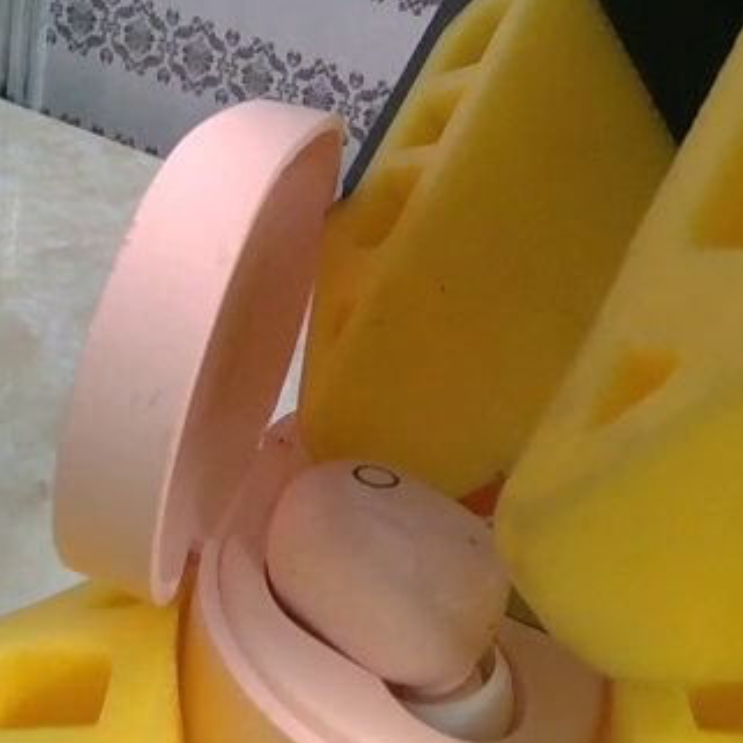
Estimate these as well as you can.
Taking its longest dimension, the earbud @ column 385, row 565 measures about 0.023 metres.
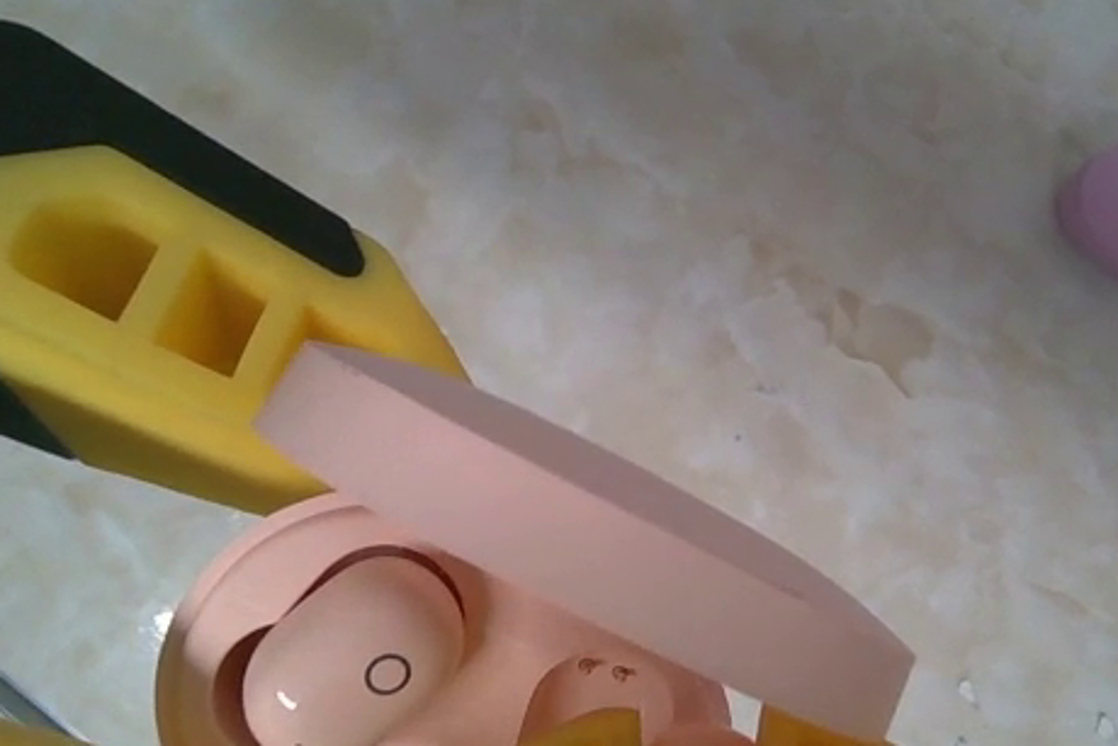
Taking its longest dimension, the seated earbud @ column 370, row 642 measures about 0.021 metres.
